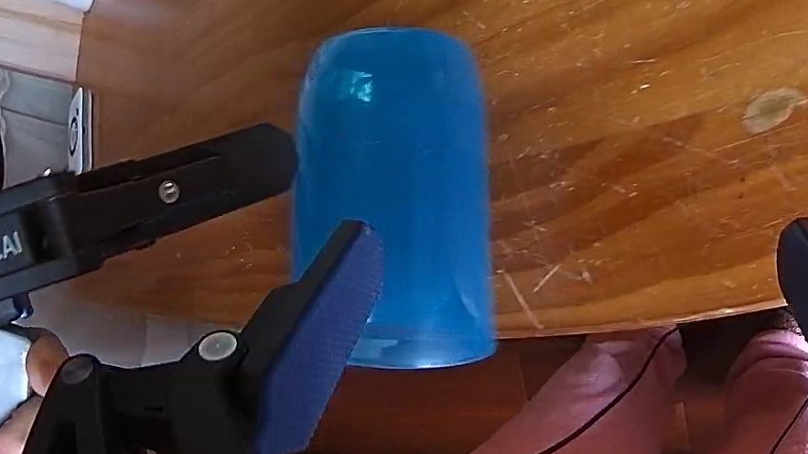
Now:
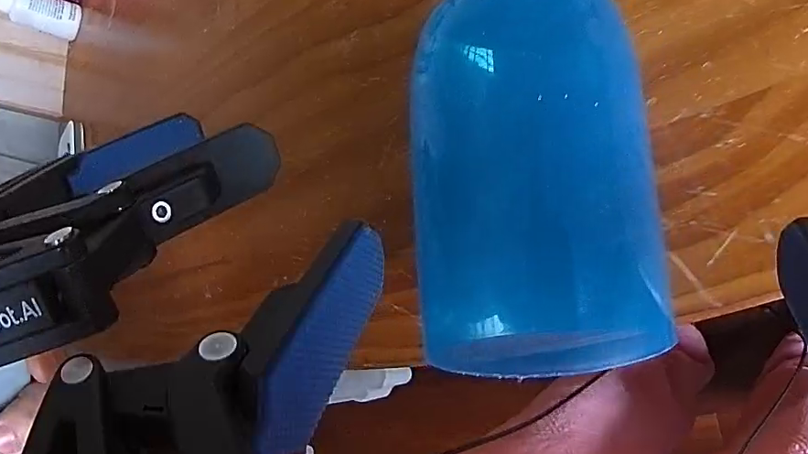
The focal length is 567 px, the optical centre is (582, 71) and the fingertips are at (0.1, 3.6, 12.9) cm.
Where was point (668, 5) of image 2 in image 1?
[528, 48]
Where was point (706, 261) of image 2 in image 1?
[532, 287]
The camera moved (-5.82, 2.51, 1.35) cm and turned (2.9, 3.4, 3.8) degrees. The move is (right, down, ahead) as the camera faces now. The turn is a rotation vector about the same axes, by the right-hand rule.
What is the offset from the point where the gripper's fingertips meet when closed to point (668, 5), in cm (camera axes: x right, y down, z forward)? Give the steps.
Same point in image 1: (528, 48)
Lens distortion: small
Without the rotation = (528, 48) rotated by (-2.9, -3.4, -3.8) degrees = (493, 81)
Disparity in x = 493 − 668 = -175 px
Pixels from centre = 493 − 582 = -89 px
Depth = (focal length × move right − pixels from centre × move ahead) / disparity = (567 × (-5.82) − (-89) × 1.35) / (-175) = (-3299.94 − (-120.15)) / (-175) = -3179.79 / (-175) = 18.2 cm
Right of the camera = (x − centre x) × depth / focal length = (668 − 582) × 18.2 / 567 = 2.8 cm
Down from the camera = (y − centre y) × depth / focal length = (5 − 71) × 18.2 / 567 = -2.1 cm
Offset = (right, down, depth) − fingertips = (2.8, -2.1, 18.2) − (0.1, 3.6, 12.9) = (2.7, -5.7, 5.3) cm
Between the fingers? no
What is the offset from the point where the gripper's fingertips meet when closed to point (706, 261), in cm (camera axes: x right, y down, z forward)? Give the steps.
Same point in image 1: (532, 287)
Lens distortion: small
Without the rotation = (532, 287) rotated by (-2.9, -3.4, -3.8) degrees = (512, 326)
Disparity in x = 512 − 706 = -194 px
Pixels from centre = 512 − 582 = -70 px
Depth = (focal length × move right − pixels from centre × move ahead) / disparity = (567 × (-5.82) − (-70) × 1.35) / (-194) = (-3299.94 − (-94.5)) / (-194) = -3205.44 / (-194) = 16.5 cm
Right of the camera ≈ 3.8 cm
Down from the camera ≈ 5.8 cm
Offset = (right, down, depth) − fingertips = (3.8, 5.8, 16.5) − (0.1, 3.6, 12.9) = (3.7, 2.2, 3.6) cm
Between the fingers? no
